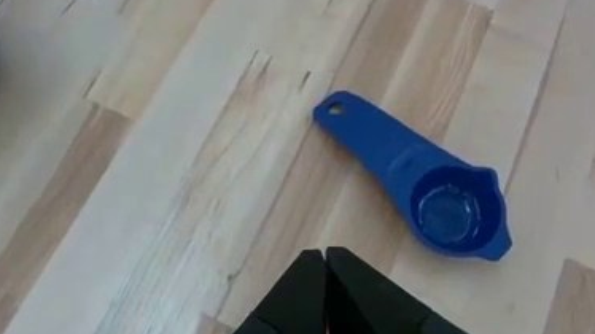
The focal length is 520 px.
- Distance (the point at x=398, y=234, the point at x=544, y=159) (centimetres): 10.6
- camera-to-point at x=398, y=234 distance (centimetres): 30.0
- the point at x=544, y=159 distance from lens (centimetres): 32.2
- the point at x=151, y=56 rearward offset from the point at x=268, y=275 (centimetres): 4.9
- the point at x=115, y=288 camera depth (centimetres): 28.0
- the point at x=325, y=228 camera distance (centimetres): 29.9
